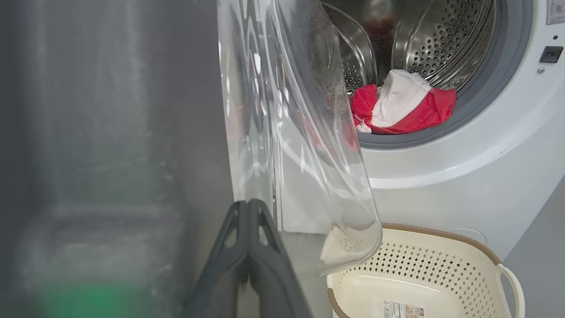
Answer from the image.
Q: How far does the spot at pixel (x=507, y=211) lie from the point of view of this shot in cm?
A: Approx. 53.5cm.
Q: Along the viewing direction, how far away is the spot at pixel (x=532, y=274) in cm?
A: Approx. 62.6cm.
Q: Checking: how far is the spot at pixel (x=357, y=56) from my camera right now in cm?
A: Approx. 72.6cm.
